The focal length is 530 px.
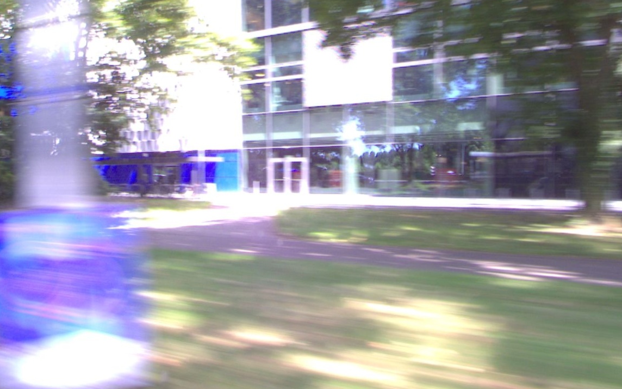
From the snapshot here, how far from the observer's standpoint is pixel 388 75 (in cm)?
3133

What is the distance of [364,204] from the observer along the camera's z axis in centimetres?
2651

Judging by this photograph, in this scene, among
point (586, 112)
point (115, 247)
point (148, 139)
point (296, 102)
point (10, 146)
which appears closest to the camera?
point (115, 247)

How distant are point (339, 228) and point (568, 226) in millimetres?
7159

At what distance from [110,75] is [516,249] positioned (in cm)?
1952

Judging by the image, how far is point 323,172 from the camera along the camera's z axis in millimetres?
49983

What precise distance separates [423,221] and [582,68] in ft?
22.0

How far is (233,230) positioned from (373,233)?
4253 millimetres

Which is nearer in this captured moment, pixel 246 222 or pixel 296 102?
pixel 246 222

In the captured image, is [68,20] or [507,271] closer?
[68,20]

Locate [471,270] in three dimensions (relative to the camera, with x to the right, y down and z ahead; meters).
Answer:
(2.68, 1.23, 9.55)

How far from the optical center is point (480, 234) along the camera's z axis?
15.8m

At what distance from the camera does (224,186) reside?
3645 centimetres

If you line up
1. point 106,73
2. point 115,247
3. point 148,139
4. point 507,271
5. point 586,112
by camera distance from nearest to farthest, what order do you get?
point 115,247
point 507,271
point 586,112
point 106,73
point 148,139

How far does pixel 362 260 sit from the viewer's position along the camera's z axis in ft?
34.3

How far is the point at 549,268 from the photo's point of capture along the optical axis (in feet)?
32.6

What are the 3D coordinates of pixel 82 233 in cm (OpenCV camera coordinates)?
(-109, 18, 244)

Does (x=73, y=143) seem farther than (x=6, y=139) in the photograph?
No

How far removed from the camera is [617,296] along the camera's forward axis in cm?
709

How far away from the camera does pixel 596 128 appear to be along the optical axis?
56.2 ft

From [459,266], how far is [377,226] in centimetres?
841

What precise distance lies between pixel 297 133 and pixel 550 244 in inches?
1406

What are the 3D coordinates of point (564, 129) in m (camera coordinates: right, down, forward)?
(7.71, -1.93, 17.57)
